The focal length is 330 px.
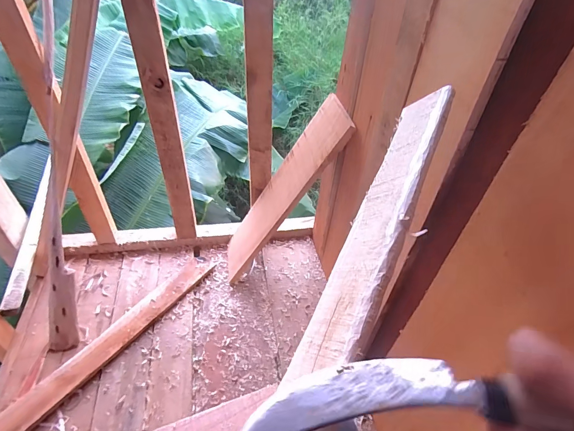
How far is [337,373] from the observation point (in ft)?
0.542

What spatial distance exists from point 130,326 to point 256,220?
36.3 cm

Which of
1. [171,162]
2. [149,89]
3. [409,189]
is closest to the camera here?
[409,189]

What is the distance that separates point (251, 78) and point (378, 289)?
59.0 centimetres

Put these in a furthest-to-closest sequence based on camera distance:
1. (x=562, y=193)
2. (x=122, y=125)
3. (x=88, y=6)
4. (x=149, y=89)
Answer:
1. (x=122, y=125)
2. (x=149, y=89)
3. (x=88, y=6)
4. (x=562, y=193)

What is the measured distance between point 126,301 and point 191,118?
1.260 metres

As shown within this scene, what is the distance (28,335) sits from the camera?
70.5cm

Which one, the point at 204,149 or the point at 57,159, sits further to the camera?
the point at 204,149

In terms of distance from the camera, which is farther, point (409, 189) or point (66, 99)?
point (66, 99)

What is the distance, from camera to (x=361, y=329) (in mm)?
176

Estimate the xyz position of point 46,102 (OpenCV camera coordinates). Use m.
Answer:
(-0.435, -0.205, 0.602)

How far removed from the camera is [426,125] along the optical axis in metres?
0.260

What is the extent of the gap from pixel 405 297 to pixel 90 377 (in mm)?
618

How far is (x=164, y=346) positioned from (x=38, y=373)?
0.240m

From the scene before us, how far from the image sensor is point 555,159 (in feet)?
0.822

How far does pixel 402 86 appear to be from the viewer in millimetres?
434

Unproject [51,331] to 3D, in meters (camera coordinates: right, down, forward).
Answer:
(-0.486, 0.239, 0.687)

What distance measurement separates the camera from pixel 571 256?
24.4 centimetres

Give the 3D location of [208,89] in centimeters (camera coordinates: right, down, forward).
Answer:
(-47.0, -75.5, 199.8)

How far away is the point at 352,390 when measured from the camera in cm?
15.7

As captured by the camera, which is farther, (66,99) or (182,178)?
(182,178)

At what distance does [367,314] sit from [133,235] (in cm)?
82.7

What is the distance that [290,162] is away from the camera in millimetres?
736
